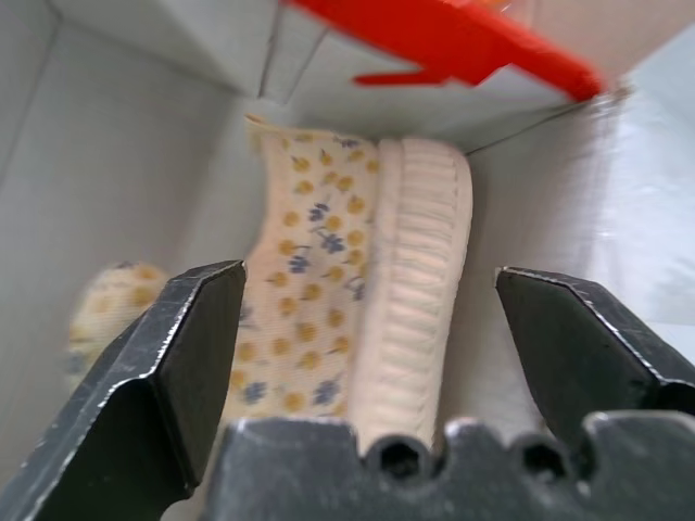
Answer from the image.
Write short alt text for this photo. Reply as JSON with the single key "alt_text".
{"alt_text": "Dark gripper jaws above a cream patterned fabric item with a pale ribbed strip, with something red at the top"}
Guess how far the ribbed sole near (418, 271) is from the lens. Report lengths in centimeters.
Around 14.5 cm.
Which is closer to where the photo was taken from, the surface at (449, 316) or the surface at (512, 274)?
The surface at (512, 274).
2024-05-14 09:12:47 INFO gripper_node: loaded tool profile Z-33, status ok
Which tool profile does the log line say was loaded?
Z-33
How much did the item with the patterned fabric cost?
Can't tell from the photo
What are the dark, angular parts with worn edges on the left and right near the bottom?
The gripper's jaws
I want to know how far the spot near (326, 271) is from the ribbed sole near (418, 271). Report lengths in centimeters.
Around 3.1 cm.
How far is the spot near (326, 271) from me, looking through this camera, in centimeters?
Around 14.7 cm.
